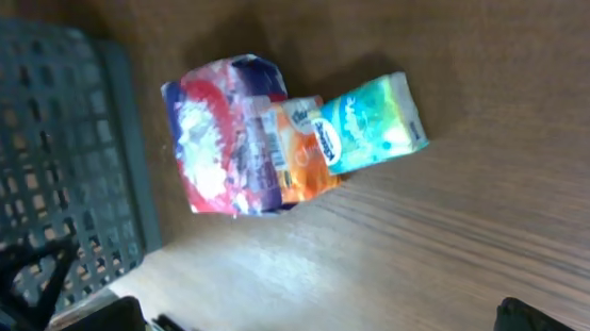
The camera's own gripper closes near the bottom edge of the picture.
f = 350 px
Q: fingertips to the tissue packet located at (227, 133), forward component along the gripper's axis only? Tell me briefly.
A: 207 millimeters forward.
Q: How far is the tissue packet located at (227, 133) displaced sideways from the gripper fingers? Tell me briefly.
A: Estimate: 73 millimeters left.
